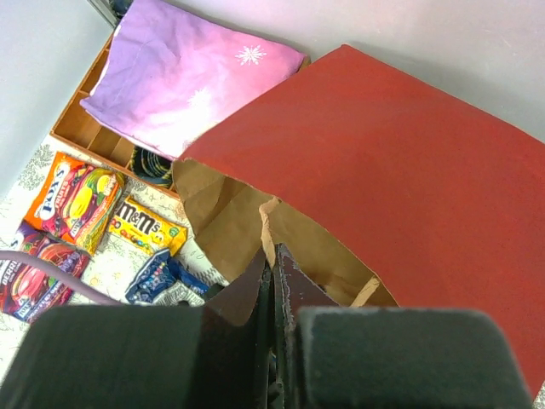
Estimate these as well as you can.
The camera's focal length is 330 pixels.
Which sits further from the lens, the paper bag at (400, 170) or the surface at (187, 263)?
the surface at (187, 263)
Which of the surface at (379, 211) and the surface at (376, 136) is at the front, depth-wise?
the surface at (379, 211)
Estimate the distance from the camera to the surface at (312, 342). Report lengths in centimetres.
3.2 centimeters
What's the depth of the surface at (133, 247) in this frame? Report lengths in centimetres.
50.6 centimeters
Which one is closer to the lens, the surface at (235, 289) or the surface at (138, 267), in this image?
the surface at (235, 289)
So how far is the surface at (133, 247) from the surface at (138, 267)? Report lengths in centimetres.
3.4 centimeters
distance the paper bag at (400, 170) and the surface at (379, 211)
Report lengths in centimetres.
4.8 centimeters
